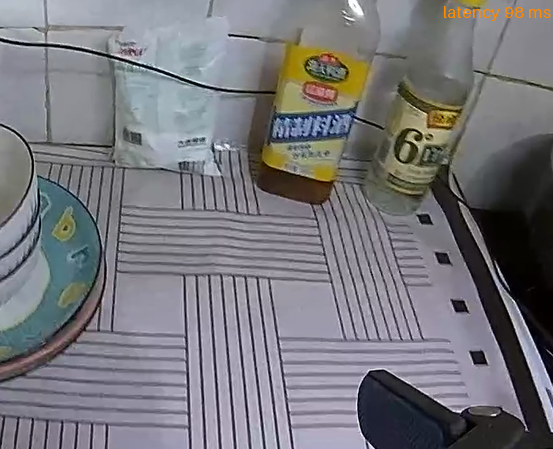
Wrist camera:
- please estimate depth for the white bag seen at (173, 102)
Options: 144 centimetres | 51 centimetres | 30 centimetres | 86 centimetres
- 51 centimetres
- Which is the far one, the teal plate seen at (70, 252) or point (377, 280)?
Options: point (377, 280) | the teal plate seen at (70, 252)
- point (377, 280)
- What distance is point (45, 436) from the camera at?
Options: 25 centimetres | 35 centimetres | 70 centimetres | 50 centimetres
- 35 centimetres
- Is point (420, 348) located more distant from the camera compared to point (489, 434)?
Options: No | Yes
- Yes
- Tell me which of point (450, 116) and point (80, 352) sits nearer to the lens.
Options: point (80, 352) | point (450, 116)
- point (80, 352)
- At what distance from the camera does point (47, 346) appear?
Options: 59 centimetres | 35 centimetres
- 35 centimetres
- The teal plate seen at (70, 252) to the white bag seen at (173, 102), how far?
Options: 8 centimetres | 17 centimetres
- 17 centimetres
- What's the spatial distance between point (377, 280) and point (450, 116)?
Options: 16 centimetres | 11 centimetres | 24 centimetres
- 16 centimetres
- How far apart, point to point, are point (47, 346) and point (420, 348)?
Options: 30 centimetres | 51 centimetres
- 30 centimetres
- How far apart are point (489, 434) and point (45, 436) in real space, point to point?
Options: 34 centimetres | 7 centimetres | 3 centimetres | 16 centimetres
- 34 centimetres
